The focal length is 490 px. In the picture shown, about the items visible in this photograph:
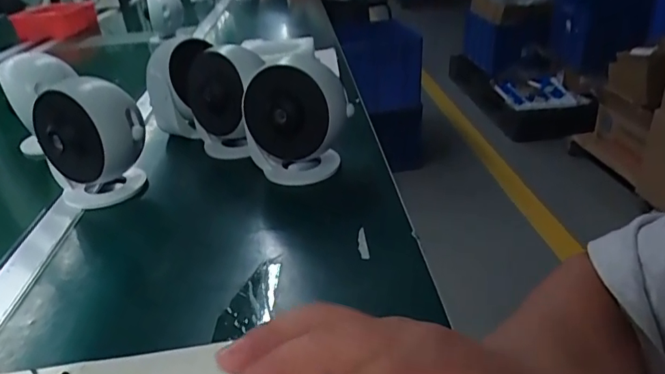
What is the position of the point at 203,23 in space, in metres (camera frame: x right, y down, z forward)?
(-0.627, -0.796, 2.379)

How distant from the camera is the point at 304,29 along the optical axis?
2.743 m

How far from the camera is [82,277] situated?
1.463 ft

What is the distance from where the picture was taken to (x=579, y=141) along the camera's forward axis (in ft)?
6.227

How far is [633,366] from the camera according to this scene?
10.30 inches

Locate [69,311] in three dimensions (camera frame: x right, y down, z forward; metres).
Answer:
(-0.219, 0.104, 0.407)

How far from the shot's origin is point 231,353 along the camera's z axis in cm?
16.9

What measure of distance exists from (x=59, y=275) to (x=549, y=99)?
7.148 ft

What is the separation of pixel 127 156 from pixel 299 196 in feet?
0.646

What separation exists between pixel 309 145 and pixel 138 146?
196 millimetres

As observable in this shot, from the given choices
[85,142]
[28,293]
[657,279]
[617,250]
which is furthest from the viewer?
[85,142]

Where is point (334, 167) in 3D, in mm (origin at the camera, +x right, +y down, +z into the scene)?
(3, -23, 589)

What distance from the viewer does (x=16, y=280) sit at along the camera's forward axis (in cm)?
43.8

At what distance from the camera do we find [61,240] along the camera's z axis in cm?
49.1

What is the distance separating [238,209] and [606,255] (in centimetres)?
37.4

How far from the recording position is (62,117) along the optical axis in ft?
1.701

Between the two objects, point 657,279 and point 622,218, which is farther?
point 622,218

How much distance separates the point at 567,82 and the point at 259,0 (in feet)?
4.654

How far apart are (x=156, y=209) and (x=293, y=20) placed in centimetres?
213.9

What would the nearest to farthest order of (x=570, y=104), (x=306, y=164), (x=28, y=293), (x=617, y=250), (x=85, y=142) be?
1. (x=617, y=250)
2. (x=28, y=293)
3. (x=85, y=142)
4. (x=306, y=164)
5. (x=570, y=104)

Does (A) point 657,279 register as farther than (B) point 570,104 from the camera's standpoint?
No

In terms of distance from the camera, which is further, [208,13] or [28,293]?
[208,13]

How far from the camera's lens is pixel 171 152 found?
703mm
